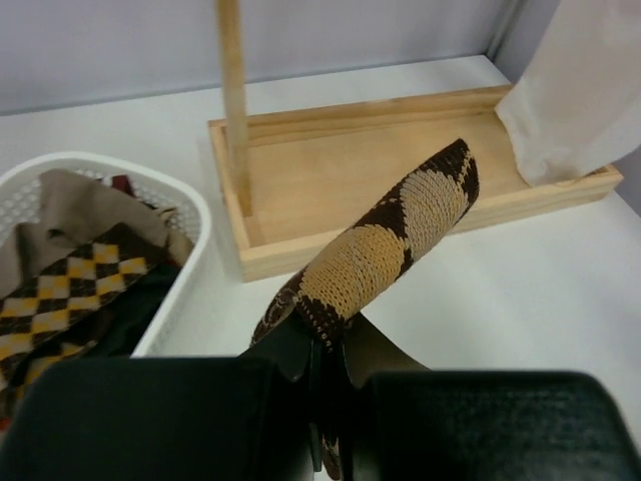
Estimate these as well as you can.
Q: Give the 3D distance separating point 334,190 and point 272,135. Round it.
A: The distance of point 334,190 from point 272,135 is about 13 centimetres.
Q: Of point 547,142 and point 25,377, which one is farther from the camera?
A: Between point 25,377 and point 547,142, the more distant from the lens is point 547,142.
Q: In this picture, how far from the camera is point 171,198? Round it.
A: The estimated depth of point 171,198 from the camera is 45 centimetres.
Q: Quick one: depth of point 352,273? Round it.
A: The camera depth at point 352,273 is 10 centimetres.
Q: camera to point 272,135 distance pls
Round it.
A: Along the camera's viewing axis, point 272,135 is 59 centimetres out.
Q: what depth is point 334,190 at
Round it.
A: Point 334,190 sits 56 centimetres from the camera.
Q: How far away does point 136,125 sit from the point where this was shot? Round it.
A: The estimated depth of point 136,125 from the camera is 60 centimetres.
